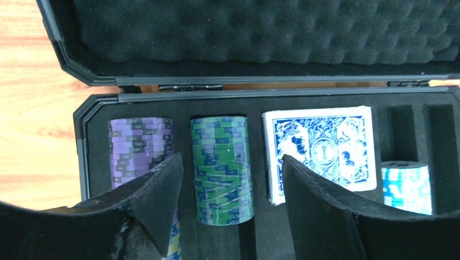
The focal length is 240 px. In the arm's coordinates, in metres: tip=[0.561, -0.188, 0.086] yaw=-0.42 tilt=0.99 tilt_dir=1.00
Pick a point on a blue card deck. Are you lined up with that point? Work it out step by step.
Blue card deck: pixel (325, 136)
Spot straight below the gripper: (232, 159)
Error right in the picture ~ 0.073 m
Error up in the picture ~ 0.017 m
Picture right, in the arm's axes = (cos(yaw), sin(yaw)) = (cos(-0.42), sin(-0.42)) = (0.913, -0.408)
Picture up, in the arm's axes = (-sin(yaw), cos(yaw)) = (0.408, 0.913)
Move = error right * picture right + error up * picture up = 0.073 * (0.913, -0.408) + 0.017 * (0.408, 0.913) = (0.074, -0.014) m
Goal = tip + move = (0.561, -0.188) + (0.074, -0.014) = (0.635, -0.202) m
Length of the move = sqrt(0.074**2 + (-0.014)**2) = 0.075 m
Lined up (within 0.02 m)? 0.075 >= 0.02, so no
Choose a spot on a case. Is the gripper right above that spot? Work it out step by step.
Case: pixel (416, 116)
Spot straight below the gripper: (232, 159)
Error right in the picture ~ 0.171 m
Error up in the picture ~ 0.038 m
Picture right, in the arm's axes = (cos(yaw), sin(yaw)) = (cos(-0.42), sin(-0.42)) = (0.913, -0.408)
Picture up, in the arm's axes = (-sin(yaw), cos(yaw)) = (0.408, 0.913)
Move = error right * picture right + error up * picture up = 0.171 * (0.913, -0.408) + 0.038 * (0.408, 0.913) = (0.172, -0.035) m
Goal = tip + move = (0.561, -0.188) + (0.172, -0.035) = (0.733, -0.223) m
Length of the move = sqrt(0.172**2 + (-0.035)**2) = 0.176 m
Lined up (within 0.02 m)? 0.176 >= 0.02, so no
